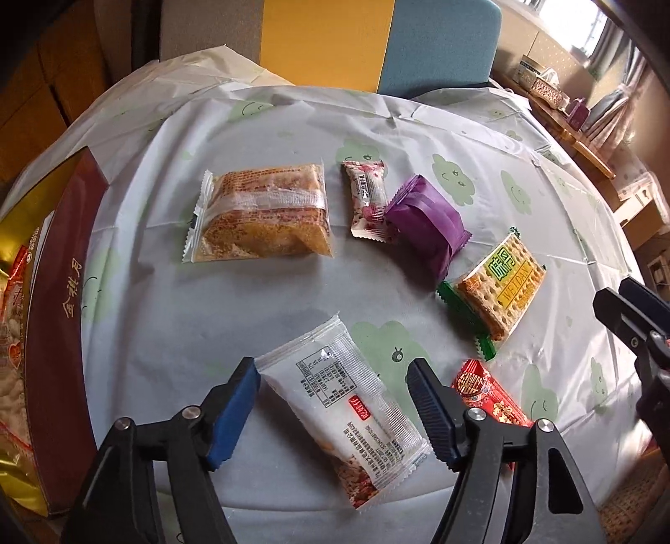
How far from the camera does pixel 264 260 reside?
0.479 feet

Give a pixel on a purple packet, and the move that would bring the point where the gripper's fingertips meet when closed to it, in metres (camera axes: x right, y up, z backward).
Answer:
[427,220], offset (0.056, 0.077, -0.011)

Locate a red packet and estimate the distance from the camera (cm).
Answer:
[490, 396], 11.6 cm

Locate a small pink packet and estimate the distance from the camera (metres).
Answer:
(369,201), 0.160 metres

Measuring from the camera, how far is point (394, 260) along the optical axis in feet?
0.52

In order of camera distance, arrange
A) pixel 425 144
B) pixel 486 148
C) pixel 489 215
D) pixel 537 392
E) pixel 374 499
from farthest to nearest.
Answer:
pixel 486 148 > pixel 425 144 > pixel 489 215 > pixel 537 392 > pixel 374 499

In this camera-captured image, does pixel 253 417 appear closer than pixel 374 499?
No

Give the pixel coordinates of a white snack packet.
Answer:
[344,412]

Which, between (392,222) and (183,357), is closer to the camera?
(183,357)

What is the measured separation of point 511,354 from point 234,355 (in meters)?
0.18

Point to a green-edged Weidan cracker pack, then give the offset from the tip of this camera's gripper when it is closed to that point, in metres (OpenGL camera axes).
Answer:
(496, 289), offset (0.107, 0.037, -0.014)

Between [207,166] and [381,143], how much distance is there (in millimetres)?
157

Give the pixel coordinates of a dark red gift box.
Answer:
(55,318)

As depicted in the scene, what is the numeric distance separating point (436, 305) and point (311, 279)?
78 mm

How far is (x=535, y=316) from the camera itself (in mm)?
161

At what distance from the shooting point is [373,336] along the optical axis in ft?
0.45

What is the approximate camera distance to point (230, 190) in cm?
14.0

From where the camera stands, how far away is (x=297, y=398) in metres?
0.10

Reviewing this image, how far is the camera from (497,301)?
0.461ft

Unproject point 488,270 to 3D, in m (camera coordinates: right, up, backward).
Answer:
(0.104, 0.014, -0.149)

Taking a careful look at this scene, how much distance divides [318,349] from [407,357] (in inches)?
2.05

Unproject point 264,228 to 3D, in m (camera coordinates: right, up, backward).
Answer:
(-0.036, 0.034, -0.131)

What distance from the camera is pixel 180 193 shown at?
0.515 feet
